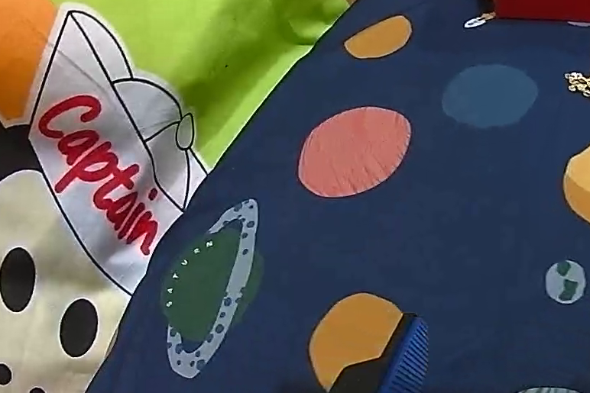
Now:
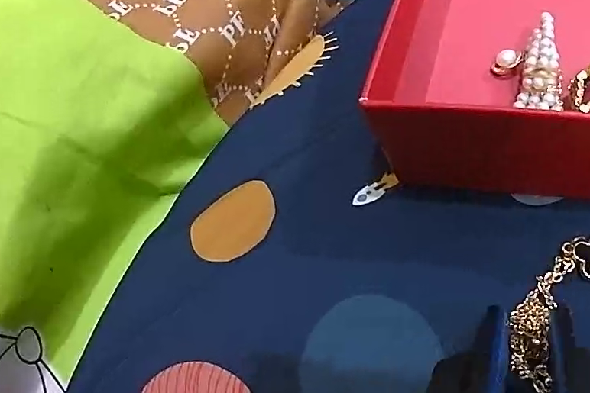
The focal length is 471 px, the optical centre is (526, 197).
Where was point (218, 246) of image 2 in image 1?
[369, 50]
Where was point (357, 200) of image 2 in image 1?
[467, 25]
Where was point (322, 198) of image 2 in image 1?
[443, 25]
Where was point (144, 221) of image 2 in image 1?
[288, 56]
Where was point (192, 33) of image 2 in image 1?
out of view
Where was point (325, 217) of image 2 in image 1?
[446, 33]
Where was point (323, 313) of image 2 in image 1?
[456, 74]
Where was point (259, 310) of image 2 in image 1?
[408, 77]
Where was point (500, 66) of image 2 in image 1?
out of view
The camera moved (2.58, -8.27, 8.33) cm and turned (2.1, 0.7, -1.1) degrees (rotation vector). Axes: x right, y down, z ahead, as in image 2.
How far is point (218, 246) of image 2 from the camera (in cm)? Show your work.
Same point in image 1: (369, 50)
Lens distortion: too large to triangulate
Depth by eye ≈ 13.5 cm
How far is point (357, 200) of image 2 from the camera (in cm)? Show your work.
Same point in image 1: (467, 25)
Lens distortion: too large to triangulate
Depth by eye ≈ 15.1 cm
